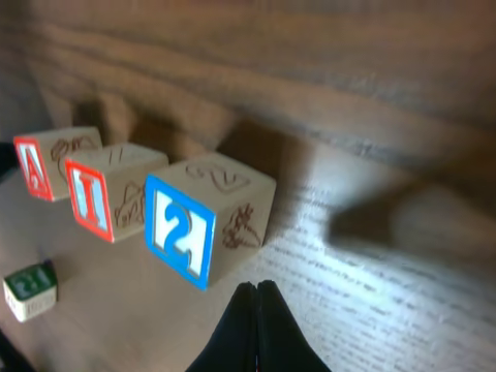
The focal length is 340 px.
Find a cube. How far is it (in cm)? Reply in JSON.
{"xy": [109, 171], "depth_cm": 12.3}
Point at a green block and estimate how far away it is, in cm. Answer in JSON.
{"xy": [33, 279], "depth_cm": 27.8}
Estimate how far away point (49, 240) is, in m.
0.266
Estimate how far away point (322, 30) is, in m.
0.088
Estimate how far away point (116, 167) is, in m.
0.126
